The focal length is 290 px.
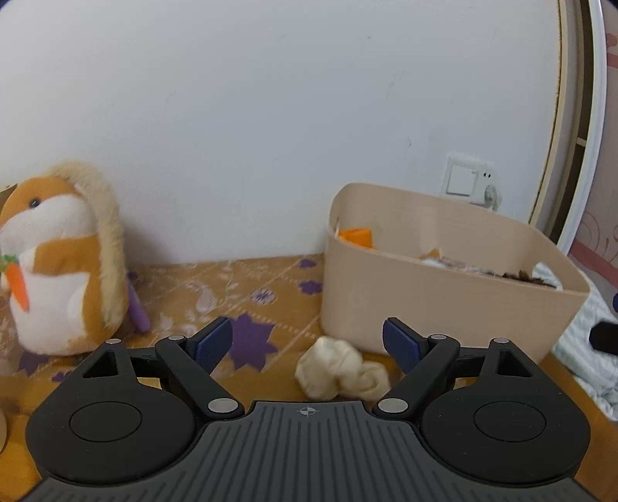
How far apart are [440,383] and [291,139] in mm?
337

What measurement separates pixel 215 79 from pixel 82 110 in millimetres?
175

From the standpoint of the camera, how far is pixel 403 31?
30.4 cm

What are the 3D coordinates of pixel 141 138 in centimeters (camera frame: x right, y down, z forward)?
(-20.1, -13.8, 28.6)

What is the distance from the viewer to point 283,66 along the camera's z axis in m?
0.296

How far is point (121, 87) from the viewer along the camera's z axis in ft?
0.801

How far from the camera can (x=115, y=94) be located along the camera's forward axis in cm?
24.6

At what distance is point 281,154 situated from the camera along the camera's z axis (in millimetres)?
354

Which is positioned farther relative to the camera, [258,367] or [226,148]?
[226,148]

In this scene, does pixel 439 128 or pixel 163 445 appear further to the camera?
pixel 439 128

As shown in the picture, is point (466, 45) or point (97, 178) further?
point (466, 45)

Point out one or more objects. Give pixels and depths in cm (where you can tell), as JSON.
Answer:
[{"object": "beige container", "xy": [443, 293], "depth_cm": 20.3}, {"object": "patterned tabletop", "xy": [247, 285], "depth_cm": 34.9}, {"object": "plush hamster", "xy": [58, 266]}]

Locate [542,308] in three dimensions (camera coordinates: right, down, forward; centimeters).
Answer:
(20.8, 4.9, 19.0)

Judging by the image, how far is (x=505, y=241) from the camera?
1.174 feet

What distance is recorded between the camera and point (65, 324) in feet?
0.535

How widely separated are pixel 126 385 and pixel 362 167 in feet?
1.292

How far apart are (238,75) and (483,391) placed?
35.9 centimetres

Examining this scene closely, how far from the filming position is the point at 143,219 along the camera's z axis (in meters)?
0.336
